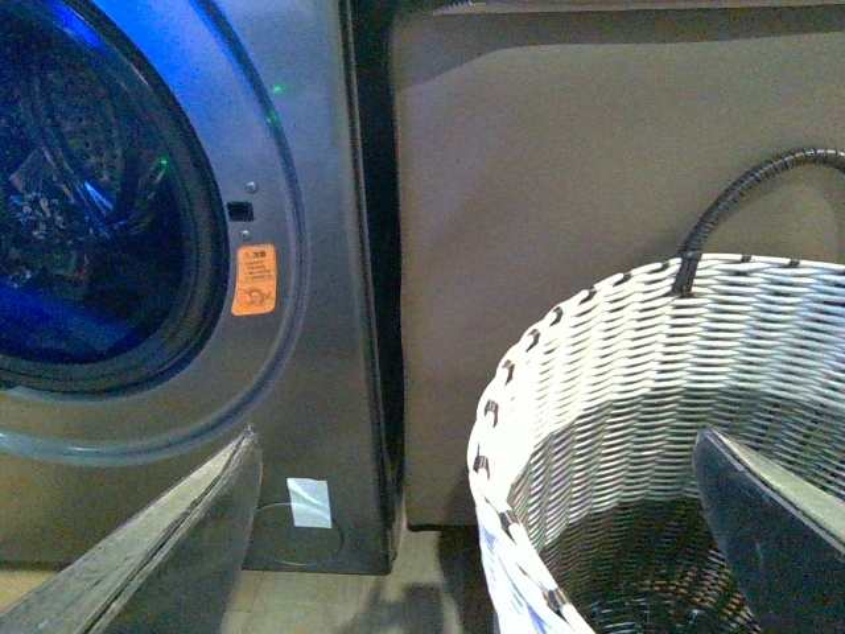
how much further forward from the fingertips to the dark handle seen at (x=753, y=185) about 0.27 m
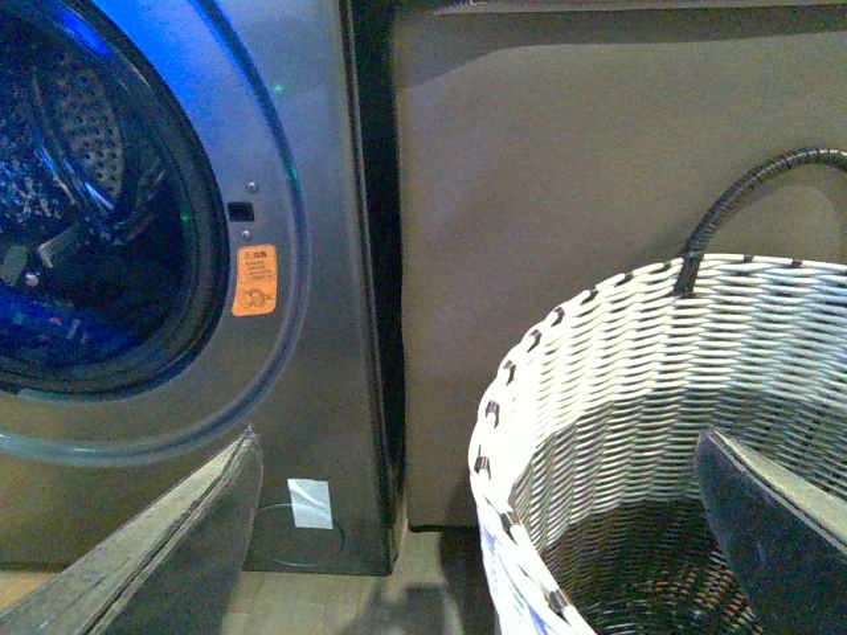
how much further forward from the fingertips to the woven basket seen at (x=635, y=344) about 0.25 m
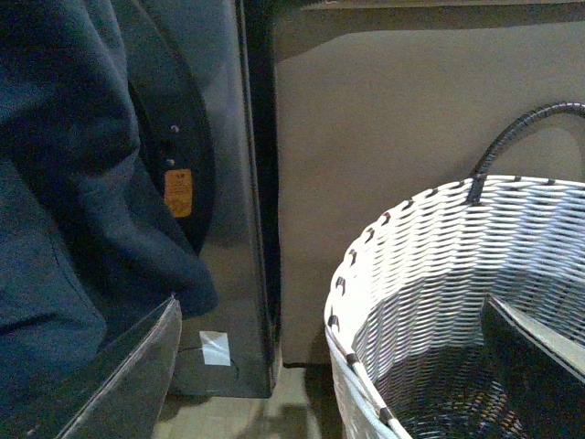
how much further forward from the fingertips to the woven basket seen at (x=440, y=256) about 0.26 m
